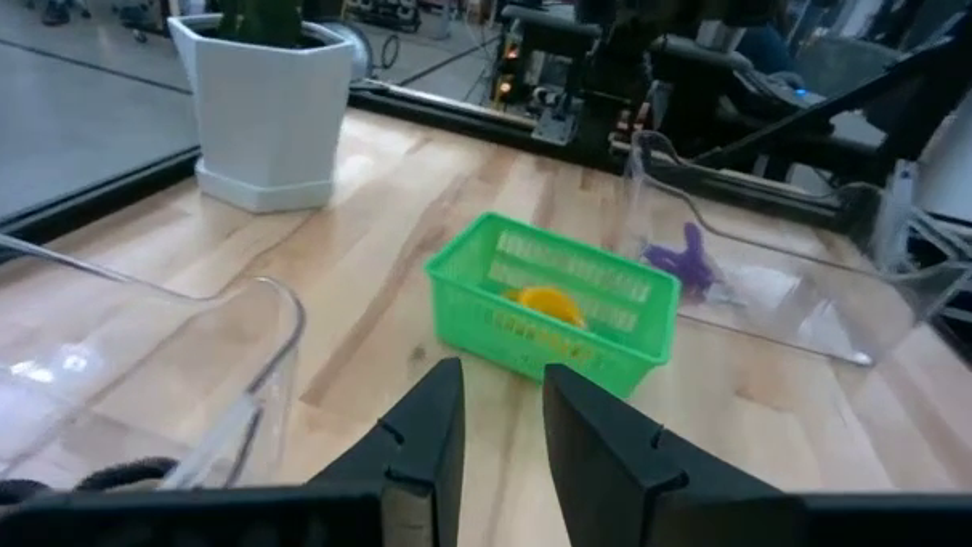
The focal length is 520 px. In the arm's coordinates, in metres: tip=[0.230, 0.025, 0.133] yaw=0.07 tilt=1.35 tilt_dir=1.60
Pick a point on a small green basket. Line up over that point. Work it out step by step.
Small green basket: at (502, 255)
Spot straight below the gripper: below the picture
Gap right in the picture: about 0.043 m
Gap up in the picture: about 0.289 m
Picture right, in the arm's axes = (cos(yaw), sin(yaw)) = (cos(0.07), sin(0.07)) = (0.998, 0.070)
Picture up, in the arm's axes = (-sin(yaw), cos(yaw)) = (-0.070, 0.998)
Move = gap right * picture right + gap up * picture up = 0.043 * (0.998, 0.070) + 0.289 * (-0.070, 0.998) = (0.023, 0.291) m
Goal = tip + move = (0.230, 0.025) + (0.023, 0.291) = (0.253, 0.316) m
Length of the move = sqrt(0.023^2 + 0.291^2) = 0.292 m
Lined up before the move (within 0.02 m)? 0.292 >= 0.02, so no
